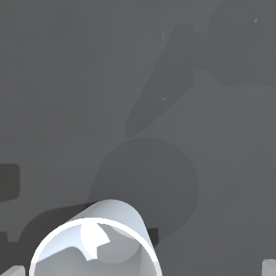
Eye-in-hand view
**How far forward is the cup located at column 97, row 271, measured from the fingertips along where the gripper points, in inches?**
Around 4.1 in forward.

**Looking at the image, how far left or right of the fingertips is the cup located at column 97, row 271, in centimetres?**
3.3 cm to the left or so.

